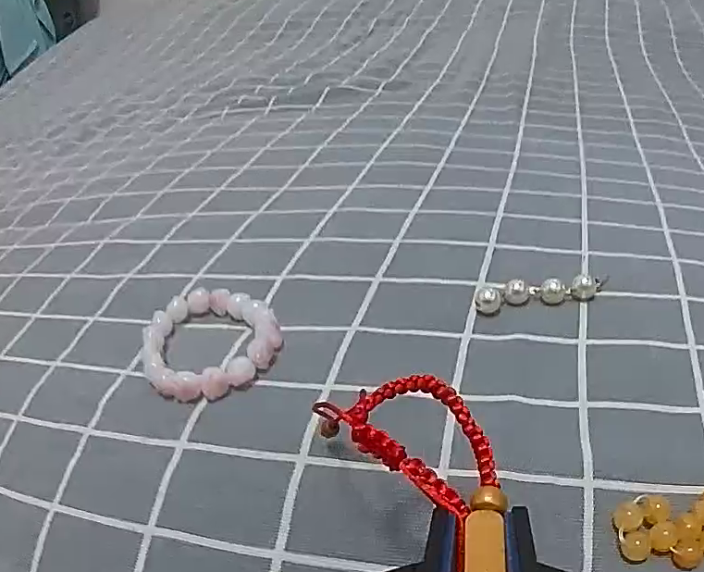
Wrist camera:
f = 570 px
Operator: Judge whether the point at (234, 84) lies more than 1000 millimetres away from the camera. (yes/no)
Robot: no
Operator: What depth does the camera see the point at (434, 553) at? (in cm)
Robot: 9.4 centimetres
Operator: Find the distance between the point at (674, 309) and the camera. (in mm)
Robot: 237 millimetres
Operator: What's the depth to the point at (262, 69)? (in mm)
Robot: 694 millimetres
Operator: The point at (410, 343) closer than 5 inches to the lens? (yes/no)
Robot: no
